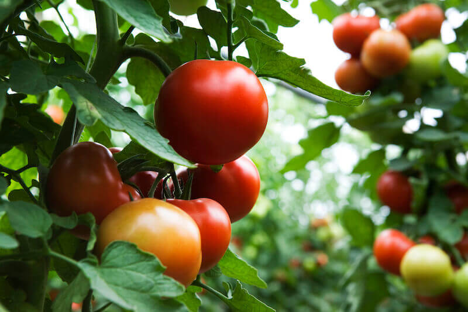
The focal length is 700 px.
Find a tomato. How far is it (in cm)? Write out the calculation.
Location: (212, 111)
Endpoints: (154, 111), (267, 110)
Size in pixels = sqrt((267 - 154)^2 + (111 - 110)^2) = 113 px
Real size: about 8.3 cm
Depth = focal length * real size / size in pixels = 700 * 8.3 / 113 = 51.4 cm
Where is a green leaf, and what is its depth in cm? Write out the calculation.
Location: (124, 120)
Endpoints: (67, 80), (192, 167)
Size in pixels = sqrt((192 - 67)^2 + (167 - 80)^2) = 152 px
Real size: about 9.9 cm
Depth = focal length * real size / size in pixels = 700 * 9.9 / 152 = 45.6 cm
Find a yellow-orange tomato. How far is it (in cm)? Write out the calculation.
Location: (157, 235)
Endpoints: (110, 213), (200, 256)
Size in pixels = sqrt((200 - 110)^2 + (256 - 213)^2) = 100 px
Real size: about 6.5 cm
Depth = focal length * real size / size in pixels = 700 * 6.5 / 100 = 45.5 cm
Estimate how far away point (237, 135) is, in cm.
52.0
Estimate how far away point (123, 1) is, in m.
0.439
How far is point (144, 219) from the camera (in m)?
0.458
